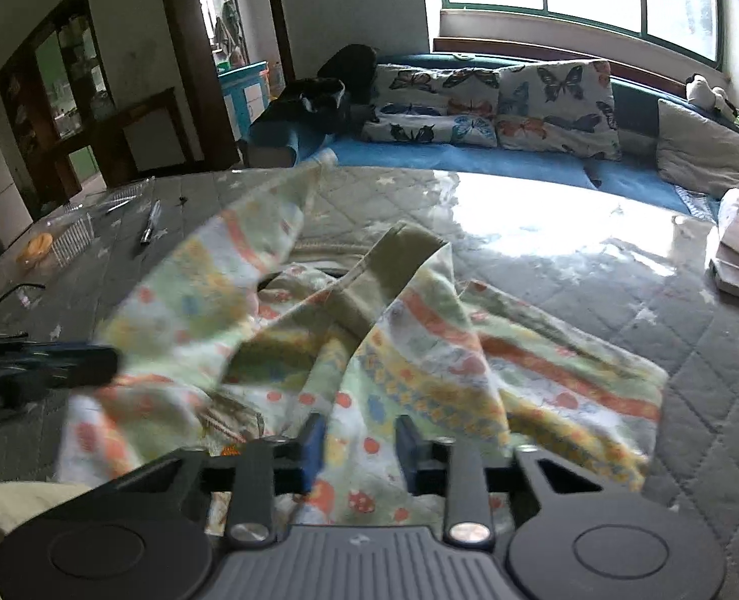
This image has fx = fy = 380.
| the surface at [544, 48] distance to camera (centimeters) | 156.1 |
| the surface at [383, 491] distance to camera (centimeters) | 15.4 |
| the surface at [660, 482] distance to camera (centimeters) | 14.1 |
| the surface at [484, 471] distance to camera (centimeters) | 7.7 |
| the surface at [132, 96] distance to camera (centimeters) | 211.9 |
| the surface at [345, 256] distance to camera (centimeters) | 32.3 |
